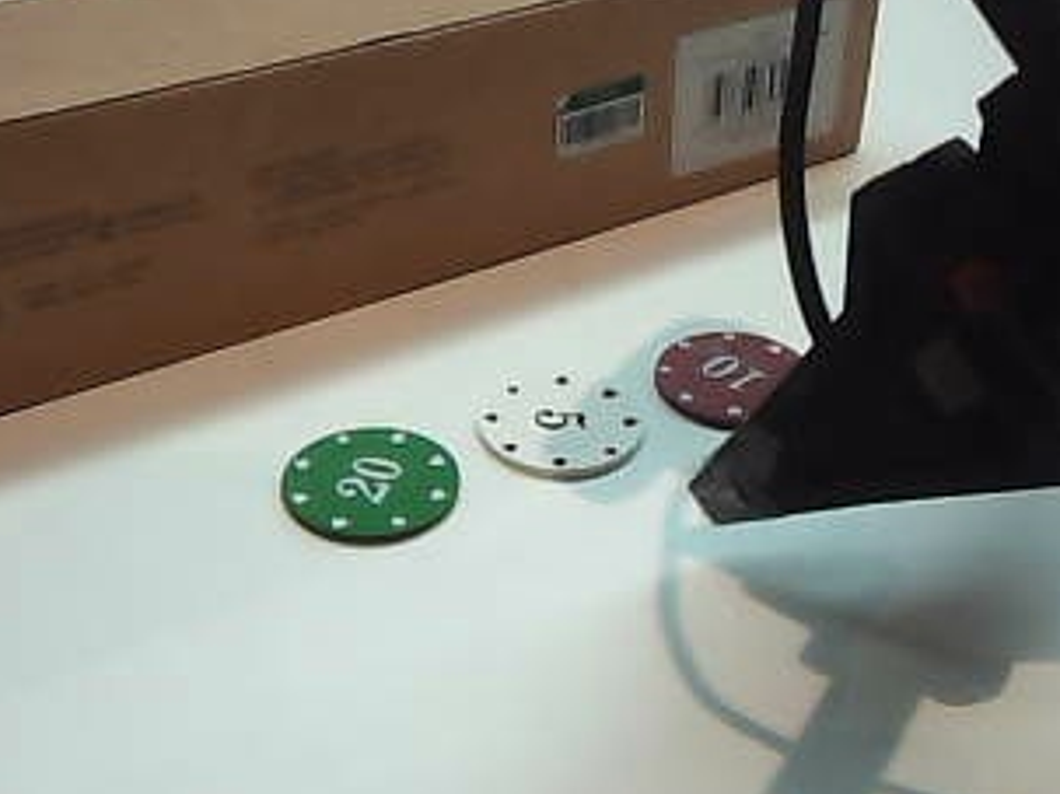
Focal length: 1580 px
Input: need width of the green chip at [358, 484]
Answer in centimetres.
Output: 3.7 cm
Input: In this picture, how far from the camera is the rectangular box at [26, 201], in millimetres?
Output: 337 mm
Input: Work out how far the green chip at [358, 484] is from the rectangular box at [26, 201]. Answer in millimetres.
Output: 91 mm
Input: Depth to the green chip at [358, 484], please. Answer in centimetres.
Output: 34.3 cm
